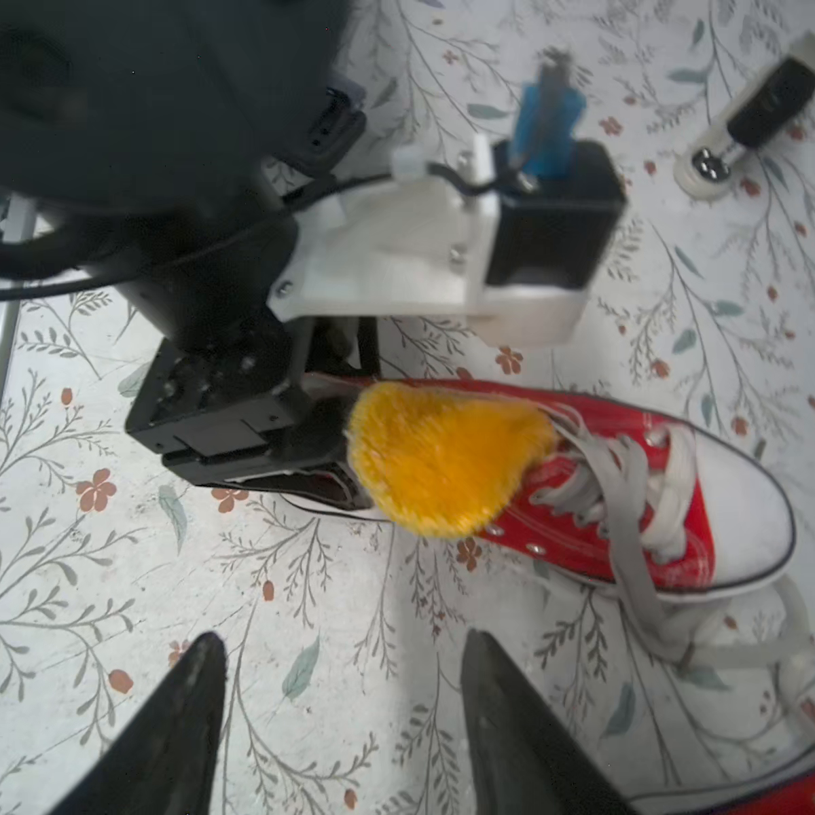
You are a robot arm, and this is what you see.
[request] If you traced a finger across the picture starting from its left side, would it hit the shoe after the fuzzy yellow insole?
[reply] yes
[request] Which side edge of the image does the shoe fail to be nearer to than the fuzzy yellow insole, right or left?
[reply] left
